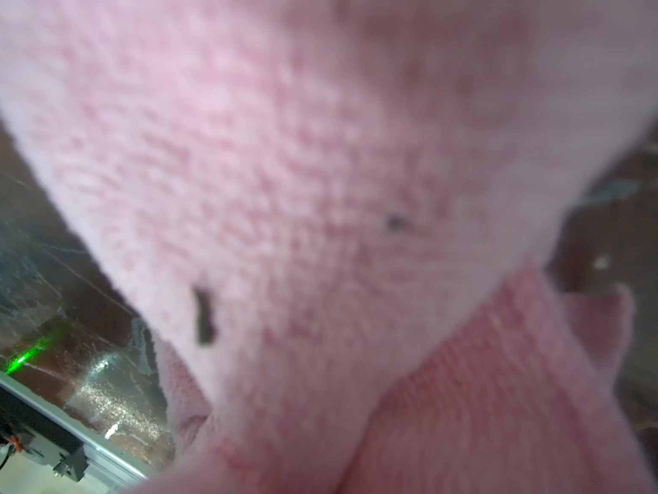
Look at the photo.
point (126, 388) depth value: 155 mm.
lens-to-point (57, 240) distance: 111 mm.
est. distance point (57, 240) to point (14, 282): 62 mm.
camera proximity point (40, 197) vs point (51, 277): Point (40, 197).
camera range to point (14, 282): 139 mm.
